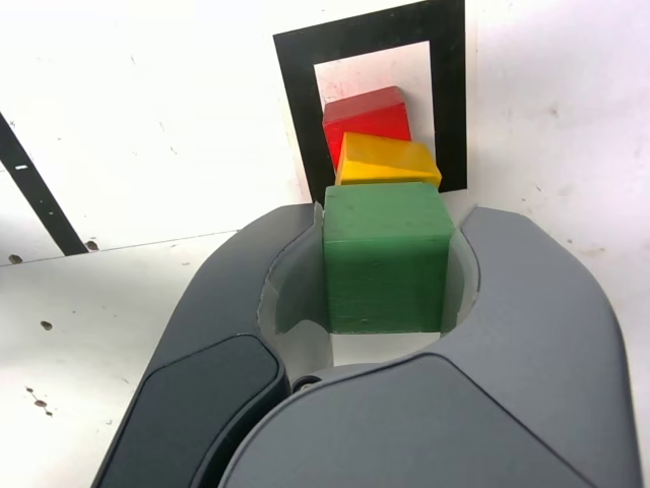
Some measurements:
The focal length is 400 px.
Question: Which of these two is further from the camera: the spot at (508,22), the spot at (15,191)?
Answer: the spot at (15,191)

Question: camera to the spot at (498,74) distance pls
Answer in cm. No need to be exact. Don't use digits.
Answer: twenty-one centimetres

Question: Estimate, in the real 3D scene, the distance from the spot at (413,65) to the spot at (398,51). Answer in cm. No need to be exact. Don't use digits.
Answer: one centimetre

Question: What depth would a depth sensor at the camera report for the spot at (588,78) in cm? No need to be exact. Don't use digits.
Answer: twenty-one centimetres

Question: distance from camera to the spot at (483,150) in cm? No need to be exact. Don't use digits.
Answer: twenty-three centimetres

